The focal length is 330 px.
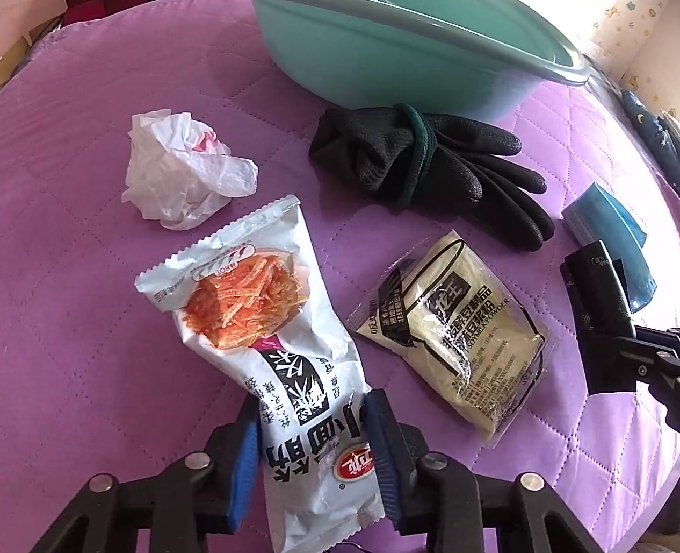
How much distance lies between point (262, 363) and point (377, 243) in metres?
0.09

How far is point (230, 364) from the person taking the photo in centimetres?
10.7

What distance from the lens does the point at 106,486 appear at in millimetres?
52

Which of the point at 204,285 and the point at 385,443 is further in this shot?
the point at 204,285

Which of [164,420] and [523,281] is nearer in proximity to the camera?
[164,420]

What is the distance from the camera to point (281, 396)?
0.10 m

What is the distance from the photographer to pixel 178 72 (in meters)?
0.20

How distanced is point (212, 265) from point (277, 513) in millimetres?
94

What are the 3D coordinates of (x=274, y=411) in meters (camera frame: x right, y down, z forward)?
(-0.021, 0.044, 0.101)

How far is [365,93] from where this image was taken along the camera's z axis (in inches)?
6.74

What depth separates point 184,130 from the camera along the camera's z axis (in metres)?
0.11

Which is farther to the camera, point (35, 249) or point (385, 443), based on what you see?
point (35, 249)

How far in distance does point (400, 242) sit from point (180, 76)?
0.21 meters

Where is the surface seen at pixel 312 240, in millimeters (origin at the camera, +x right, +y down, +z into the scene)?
(-13, -18, 161)

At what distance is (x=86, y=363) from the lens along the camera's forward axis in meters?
0.12

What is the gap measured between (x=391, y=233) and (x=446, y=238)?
2.9cm

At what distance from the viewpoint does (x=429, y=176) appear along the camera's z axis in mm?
158

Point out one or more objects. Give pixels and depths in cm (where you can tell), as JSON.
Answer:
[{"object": "yellow powder sachet", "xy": [454, 329], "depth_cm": 14.1}, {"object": "crumpled white bag", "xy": [183, 176]}, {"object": "black gloves", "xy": [427, 168], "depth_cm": 15.4}, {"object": "purple table", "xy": [24, 291]}]
